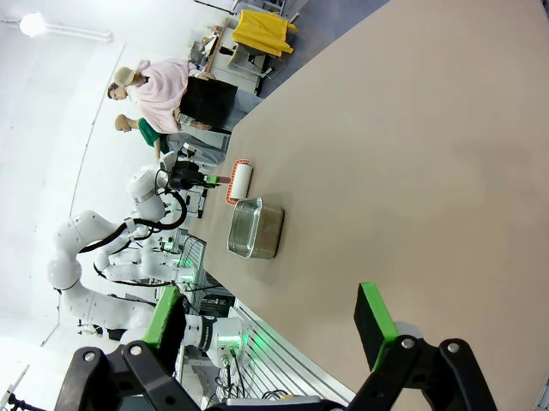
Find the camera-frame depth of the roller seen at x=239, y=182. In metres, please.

0.862m

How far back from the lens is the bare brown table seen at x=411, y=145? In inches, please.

13.7in

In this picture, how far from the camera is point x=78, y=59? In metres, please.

3.745m

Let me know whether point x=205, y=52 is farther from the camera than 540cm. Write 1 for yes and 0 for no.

0

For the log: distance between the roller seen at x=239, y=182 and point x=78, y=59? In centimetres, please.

472.1cm

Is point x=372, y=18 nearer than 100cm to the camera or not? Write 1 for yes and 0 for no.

1

